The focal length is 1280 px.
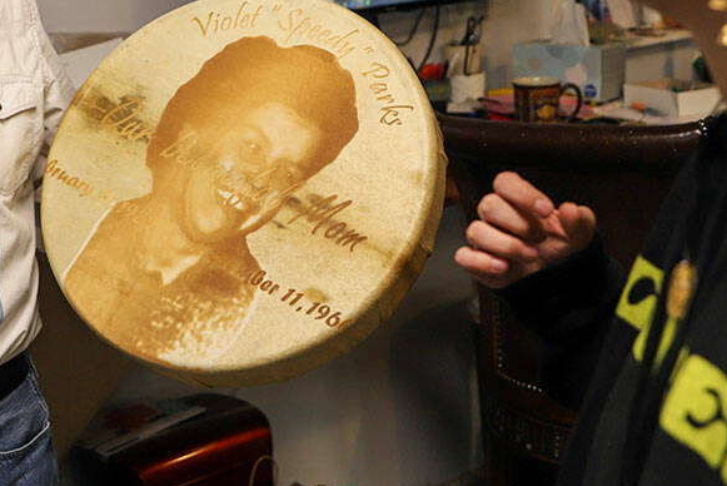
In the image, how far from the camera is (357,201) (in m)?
1.59

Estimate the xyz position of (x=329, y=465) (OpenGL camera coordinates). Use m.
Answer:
(-0.09, -0.57, -3.33)

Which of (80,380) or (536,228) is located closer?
(536,228)

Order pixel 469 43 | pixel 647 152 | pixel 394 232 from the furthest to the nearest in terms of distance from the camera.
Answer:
1. pixel 469 43
2. pixel 647 152
3. pixel 394 232

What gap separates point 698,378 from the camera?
2.69ft

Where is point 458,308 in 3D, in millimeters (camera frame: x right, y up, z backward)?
(258, -179, -3568)

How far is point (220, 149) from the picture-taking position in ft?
5.61

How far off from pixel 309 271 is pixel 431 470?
2159mm

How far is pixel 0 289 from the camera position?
1.67 m

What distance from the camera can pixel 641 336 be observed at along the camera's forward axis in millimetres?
986

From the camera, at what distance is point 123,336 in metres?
1.59

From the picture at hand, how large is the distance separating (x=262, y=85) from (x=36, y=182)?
38 cm

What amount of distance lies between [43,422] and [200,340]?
1.17ft

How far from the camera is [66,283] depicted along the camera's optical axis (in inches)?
65.6

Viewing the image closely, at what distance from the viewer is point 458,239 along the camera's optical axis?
3444 millimetres

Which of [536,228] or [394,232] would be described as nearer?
[536,228]

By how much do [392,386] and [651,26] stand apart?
1667mm

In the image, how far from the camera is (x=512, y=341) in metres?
2.45

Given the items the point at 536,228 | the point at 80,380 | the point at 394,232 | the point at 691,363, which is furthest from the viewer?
the point at 80,380

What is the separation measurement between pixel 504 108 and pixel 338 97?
1792 millimetres

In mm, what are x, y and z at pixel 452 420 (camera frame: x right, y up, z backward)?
(244, -492, -3637)

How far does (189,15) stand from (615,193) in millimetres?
856

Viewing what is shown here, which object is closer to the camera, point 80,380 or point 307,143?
point 307,143
